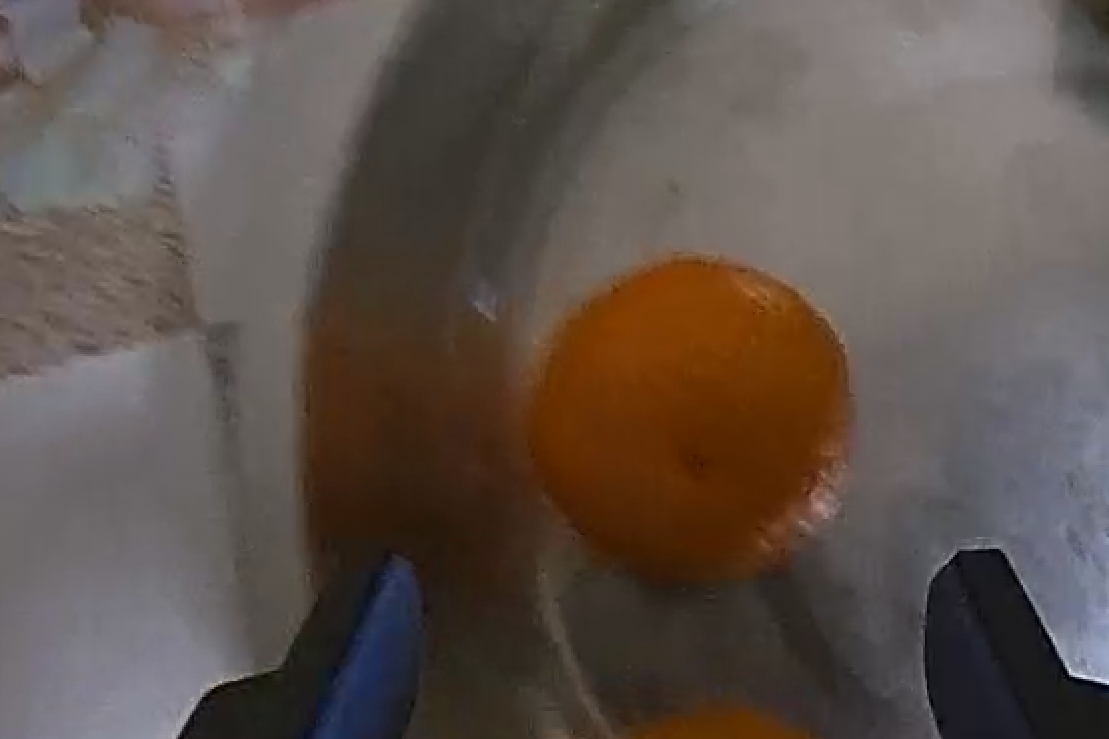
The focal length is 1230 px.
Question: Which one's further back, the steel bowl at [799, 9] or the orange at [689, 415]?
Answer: the steel bowl

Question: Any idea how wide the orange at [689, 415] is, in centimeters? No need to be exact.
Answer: 4 cm

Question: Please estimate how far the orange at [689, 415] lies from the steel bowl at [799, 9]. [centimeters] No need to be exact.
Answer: 8 cm

